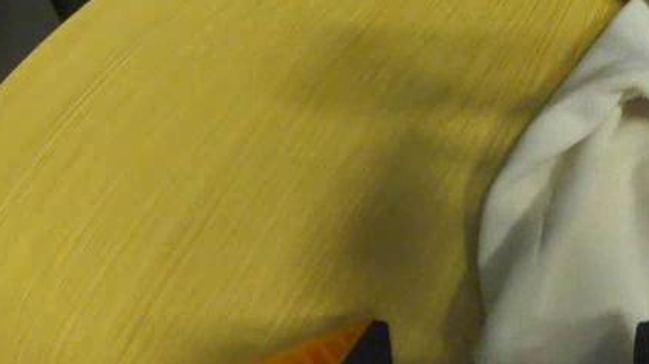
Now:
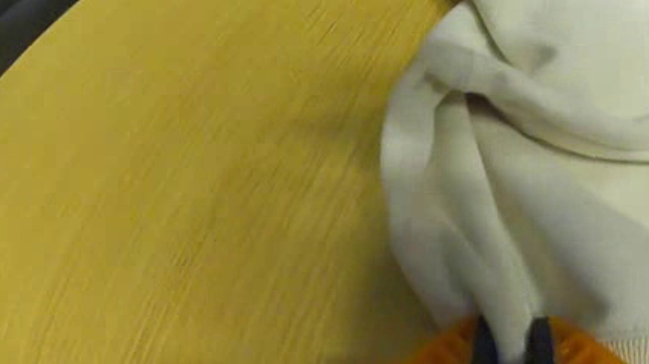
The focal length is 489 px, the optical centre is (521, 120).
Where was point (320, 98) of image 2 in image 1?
[499, 64]
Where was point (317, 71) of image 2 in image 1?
[493, 36]
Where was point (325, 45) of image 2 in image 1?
[498, 12]
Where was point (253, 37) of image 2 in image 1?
out of view
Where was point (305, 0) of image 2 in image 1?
out of view
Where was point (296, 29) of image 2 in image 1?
out of view
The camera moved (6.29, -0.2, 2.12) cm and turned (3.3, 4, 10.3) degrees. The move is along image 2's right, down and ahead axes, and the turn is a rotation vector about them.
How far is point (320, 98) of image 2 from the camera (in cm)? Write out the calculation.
Match in image 1: (499, 64)
Lens distortion: too large to triangulate
Estimated depth ≈ 21.5 cm
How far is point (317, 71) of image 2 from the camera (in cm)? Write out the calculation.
Match in image 1: (493, 36)
Lens distortion: too large to triangulate
Estimated depth ≈ 22.9 cm
